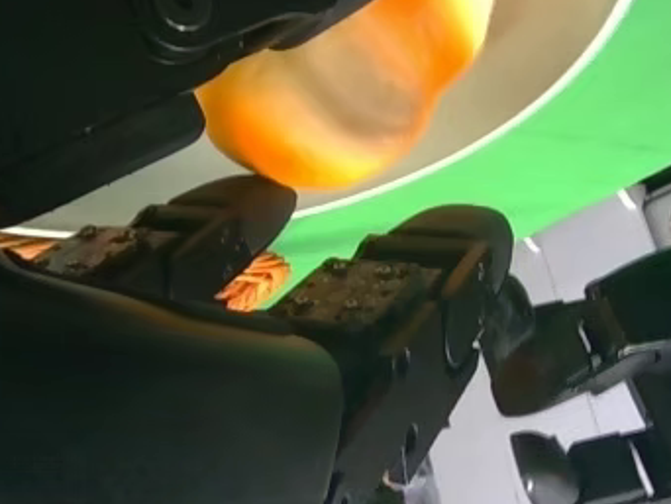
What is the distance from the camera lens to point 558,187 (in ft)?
1.833

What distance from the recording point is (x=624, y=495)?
0.301m

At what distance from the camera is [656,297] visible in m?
0.291

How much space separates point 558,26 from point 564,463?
0.166m

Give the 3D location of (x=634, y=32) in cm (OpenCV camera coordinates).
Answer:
(15.3, -11.2, 37.4)

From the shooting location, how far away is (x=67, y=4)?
0.073 meters

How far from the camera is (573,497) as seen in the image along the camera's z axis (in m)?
0.291

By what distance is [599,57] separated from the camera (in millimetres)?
392

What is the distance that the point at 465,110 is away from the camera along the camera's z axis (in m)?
0.239

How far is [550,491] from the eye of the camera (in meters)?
0.286

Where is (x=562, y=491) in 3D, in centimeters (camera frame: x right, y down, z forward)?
(8.4, 8.8, 28.7)

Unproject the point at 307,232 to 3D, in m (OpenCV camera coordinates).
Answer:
(-0.020, -0.015, 0.545)

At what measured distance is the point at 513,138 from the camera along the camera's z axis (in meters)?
0.467
